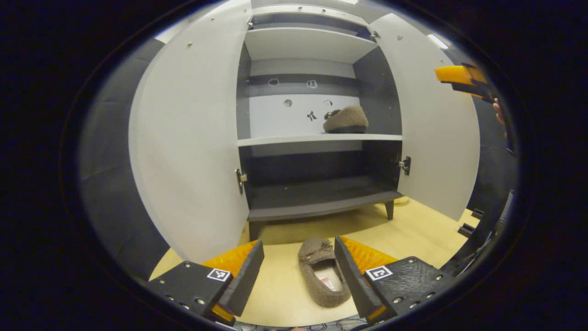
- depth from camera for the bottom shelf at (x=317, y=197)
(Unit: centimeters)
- 40.3 centimeters, roughly.
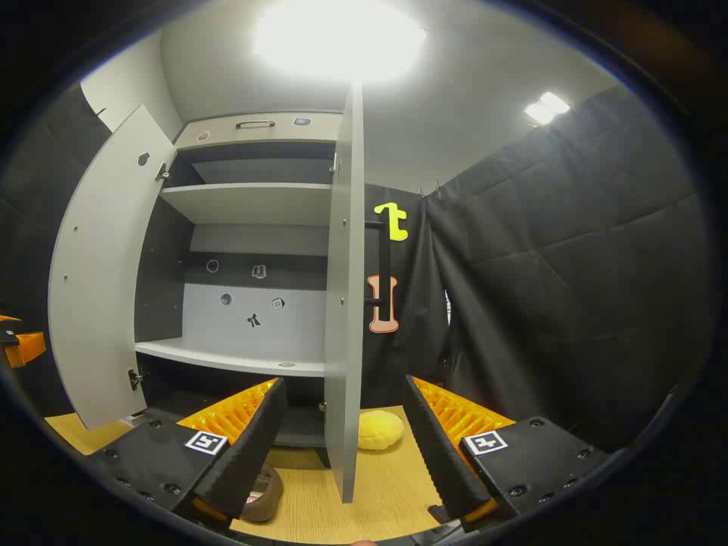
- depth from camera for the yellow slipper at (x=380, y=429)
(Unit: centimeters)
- 58.4 centimeters, roughly.
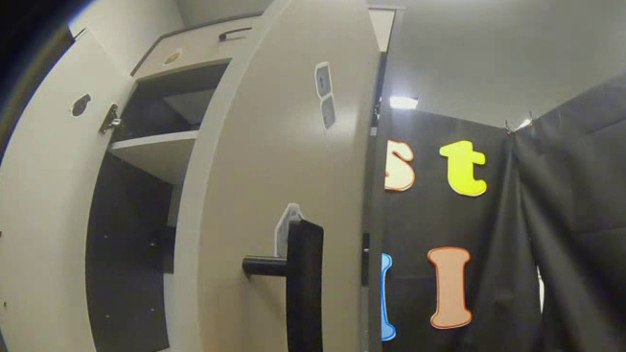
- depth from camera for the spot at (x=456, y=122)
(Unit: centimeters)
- 130.1 centimeters, roughly.
